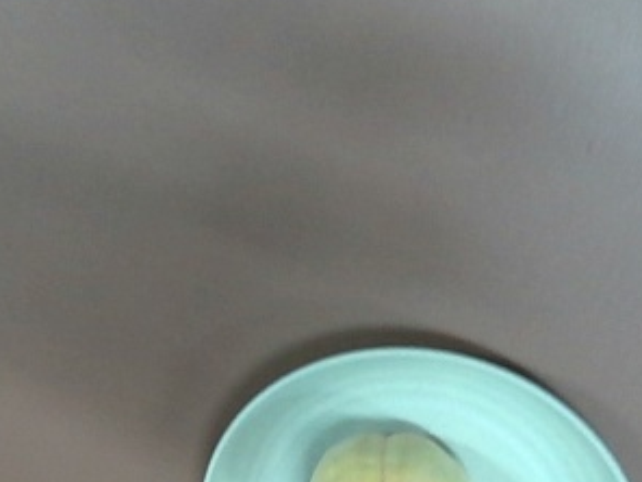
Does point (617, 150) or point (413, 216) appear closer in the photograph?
point (617, 150)

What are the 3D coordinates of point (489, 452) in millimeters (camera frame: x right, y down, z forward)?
(83, 105, 412)

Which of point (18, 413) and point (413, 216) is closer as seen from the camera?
point (413, 216)

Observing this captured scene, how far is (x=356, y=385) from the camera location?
0.417 m

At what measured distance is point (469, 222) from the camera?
0.396 m

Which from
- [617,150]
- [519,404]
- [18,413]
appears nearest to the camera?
[617,150]

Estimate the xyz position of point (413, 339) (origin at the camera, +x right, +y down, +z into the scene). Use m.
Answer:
(0.045, 0.049, 0.414)

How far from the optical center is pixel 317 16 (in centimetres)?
39.1

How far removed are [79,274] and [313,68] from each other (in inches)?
6.59

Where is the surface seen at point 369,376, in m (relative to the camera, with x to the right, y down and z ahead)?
(0.024, 0.068, 0.414)

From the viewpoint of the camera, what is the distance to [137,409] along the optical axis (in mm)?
458

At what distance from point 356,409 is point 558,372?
0.329ft

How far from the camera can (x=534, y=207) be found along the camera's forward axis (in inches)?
15.24

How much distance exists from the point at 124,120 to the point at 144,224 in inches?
2.08

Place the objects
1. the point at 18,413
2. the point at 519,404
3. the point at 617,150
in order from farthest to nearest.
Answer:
1. the point at 18,413
2. the point at 519,404
3. the point at 617,150

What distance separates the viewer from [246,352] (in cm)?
43.5

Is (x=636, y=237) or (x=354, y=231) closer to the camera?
(x=636, y=237)

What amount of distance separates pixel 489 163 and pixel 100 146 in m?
0.193

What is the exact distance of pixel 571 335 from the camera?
1.297 ft

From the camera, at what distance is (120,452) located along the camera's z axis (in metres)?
0.467

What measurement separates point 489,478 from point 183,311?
179 mm

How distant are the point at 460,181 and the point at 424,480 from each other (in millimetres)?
138

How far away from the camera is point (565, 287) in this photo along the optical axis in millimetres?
391
